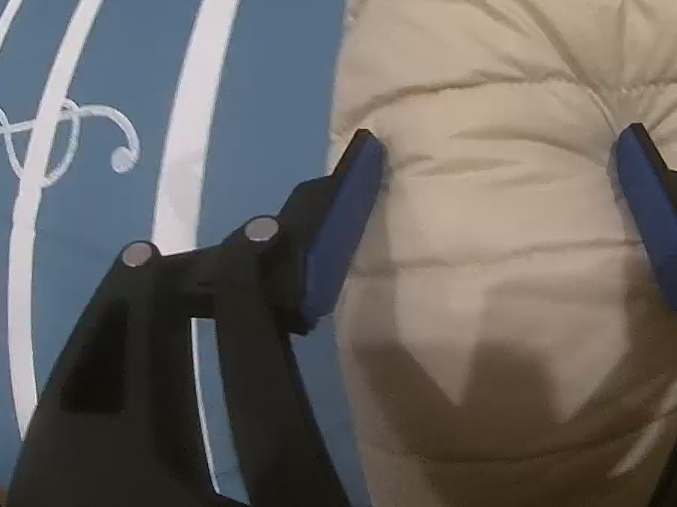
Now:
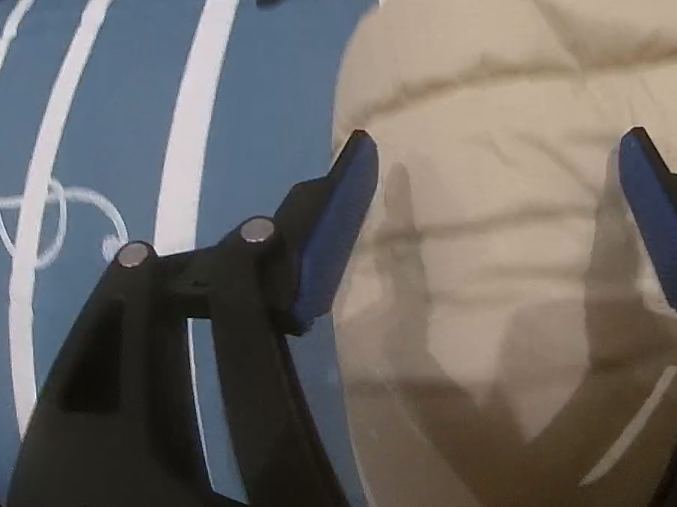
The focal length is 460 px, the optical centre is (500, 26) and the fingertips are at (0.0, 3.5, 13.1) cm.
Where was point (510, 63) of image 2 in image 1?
out of view
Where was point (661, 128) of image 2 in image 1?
out of view
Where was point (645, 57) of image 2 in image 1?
out of view
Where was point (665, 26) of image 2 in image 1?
out of view
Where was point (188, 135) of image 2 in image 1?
[205, 51]
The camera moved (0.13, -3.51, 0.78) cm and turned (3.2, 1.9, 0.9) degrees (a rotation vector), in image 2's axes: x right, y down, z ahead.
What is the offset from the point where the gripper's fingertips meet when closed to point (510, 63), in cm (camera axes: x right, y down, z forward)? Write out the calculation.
Match in image 1: out of view, so can't triangulate
Depth by eye ≈ 13.2 cm
Right of the camera = (x - centre x) × depth / focal length = (510 - 500) × 13.2 / 460 = 0.3 cm
Down from the camera = (y - centre y) × depth / focal length = (63 - 26) × 13.2 / 460 = 1.1 cm
Offset = (right, down, depth) - fingertips = (0.3, 1.1, 13.2) - (0.0, 3.5, 13.1) = (0.3, -2.4, 0.1) cm
Between the fingers? no
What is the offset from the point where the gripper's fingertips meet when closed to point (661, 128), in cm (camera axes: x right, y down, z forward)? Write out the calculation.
Match in image 1: out of view, so can't triangulate
Depth by eye ≈ 12.6 cm
Right of the camera ≈ 4.7 cm
Down from the camera ≈ 3.0 cm
Offset = (right, down, depth) - fingertips = (4.7, 3.0, 12.6) - (0.0, 3.5, 13.1) = (4.7, -0.5, -0.5) cm
Between the fingers? maybe
